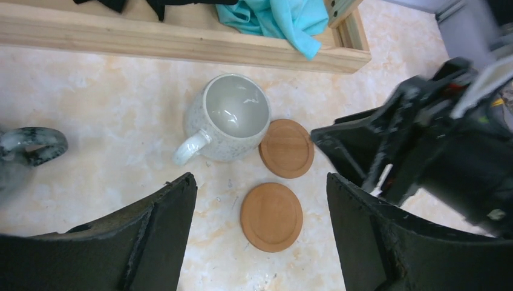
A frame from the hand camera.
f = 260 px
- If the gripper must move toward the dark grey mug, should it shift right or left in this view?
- Left
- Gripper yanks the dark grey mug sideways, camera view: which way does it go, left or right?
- Right
